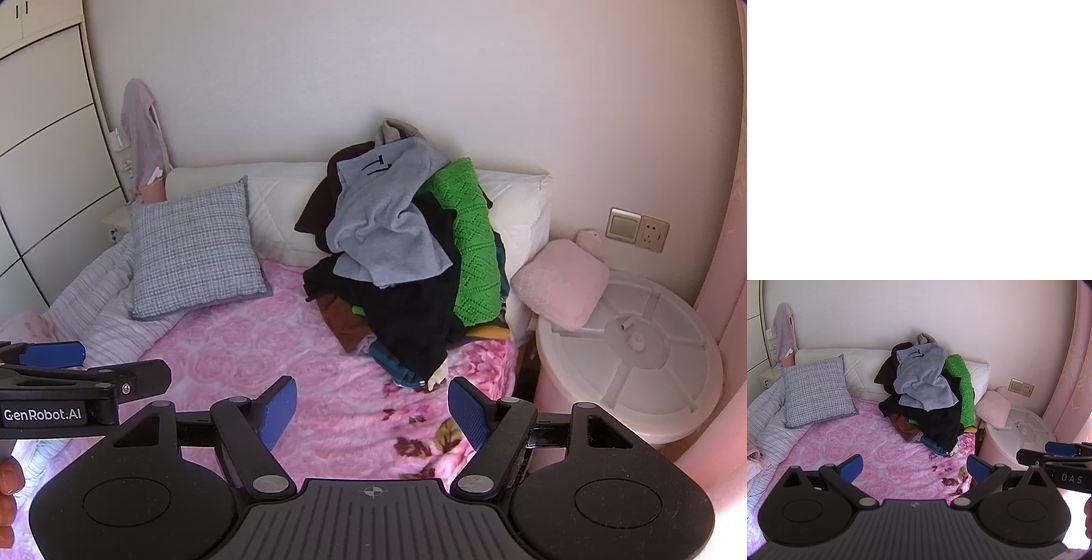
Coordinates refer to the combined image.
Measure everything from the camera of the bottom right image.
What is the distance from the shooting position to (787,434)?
2.026 ft

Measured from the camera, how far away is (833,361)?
0.84 m

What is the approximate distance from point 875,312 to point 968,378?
68.8 cm

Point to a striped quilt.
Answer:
(766, 426)

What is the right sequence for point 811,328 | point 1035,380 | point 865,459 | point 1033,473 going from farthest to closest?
point 811,328 > point 1035,380 > point 865,459 > point 1033,473

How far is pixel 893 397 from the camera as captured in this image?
30.06 inches

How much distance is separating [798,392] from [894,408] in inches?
20.49

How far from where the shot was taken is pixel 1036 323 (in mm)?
601

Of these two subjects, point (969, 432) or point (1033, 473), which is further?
point (969, 432)

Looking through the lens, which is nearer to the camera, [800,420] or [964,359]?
[800,420]

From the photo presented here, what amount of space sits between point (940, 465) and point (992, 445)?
0.29 meters

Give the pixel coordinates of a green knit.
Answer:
(963, 385)

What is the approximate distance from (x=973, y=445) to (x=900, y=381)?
439 millimetres

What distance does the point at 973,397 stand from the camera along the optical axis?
2.298 feet

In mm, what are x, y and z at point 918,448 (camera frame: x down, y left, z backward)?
(132, -8, -700)

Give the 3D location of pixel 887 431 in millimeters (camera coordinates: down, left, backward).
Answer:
(65, 138, -779)

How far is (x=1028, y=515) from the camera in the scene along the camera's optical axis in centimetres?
4.4

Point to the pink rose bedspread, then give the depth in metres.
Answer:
(876,444), 0.721 metres

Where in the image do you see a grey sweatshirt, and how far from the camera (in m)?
[926,381], 0.666 m

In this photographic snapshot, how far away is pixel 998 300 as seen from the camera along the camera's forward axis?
1.998 feet

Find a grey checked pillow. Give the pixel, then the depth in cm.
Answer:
[816,392], 72.4 cm

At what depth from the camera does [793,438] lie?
0.64 metres
